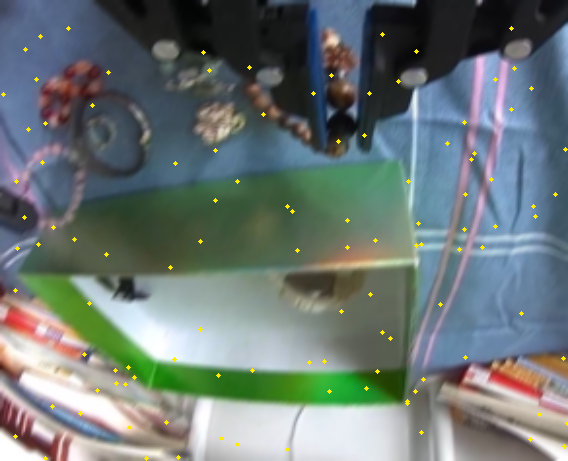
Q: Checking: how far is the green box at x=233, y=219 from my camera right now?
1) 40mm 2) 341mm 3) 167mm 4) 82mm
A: 3
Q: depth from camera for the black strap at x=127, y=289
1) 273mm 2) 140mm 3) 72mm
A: 1
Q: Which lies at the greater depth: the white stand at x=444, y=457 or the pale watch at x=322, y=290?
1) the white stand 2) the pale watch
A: 1
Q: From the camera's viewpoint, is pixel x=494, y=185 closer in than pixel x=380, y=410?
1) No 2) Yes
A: 2
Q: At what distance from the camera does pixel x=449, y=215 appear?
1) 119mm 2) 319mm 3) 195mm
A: 3
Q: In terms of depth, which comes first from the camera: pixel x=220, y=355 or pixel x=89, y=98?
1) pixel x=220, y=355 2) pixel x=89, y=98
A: 2
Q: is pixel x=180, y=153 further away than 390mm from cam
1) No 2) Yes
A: 1
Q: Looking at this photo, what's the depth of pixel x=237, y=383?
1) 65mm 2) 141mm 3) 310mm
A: 3
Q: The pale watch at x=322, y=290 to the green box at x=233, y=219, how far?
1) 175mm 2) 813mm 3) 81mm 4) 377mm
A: 3
